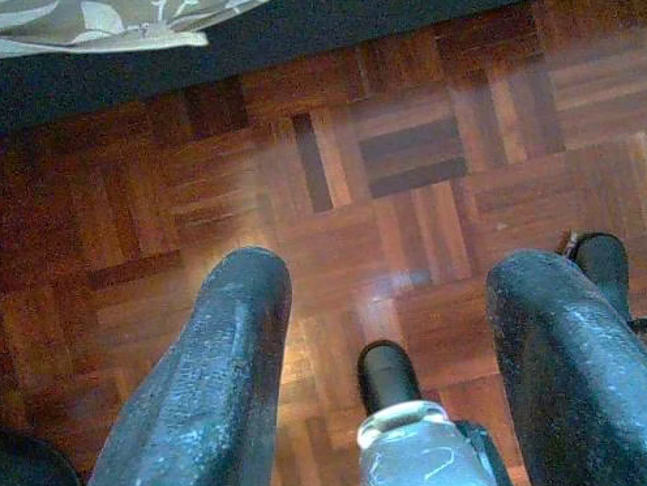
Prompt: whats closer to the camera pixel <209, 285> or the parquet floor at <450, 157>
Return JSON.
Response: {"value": "pixel <209, 285>"}

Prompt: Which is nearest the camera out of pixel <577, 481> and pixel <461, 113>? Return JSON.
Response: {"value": "pixel <577, 481>"}

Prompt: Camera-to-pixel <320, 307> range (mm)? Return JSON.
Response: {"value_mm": 686}

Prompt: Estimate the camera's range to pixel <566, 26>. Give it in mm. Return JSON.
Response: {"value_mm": 654}

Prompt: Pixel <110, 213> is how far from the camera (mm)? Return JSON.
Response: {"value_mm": 705}

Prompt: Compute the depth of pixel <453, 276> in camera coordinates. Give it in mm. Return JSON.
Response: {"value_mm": 674}

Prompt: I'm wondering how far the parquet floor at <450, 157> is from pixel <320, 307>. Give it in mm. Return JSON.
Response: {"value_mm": 256}

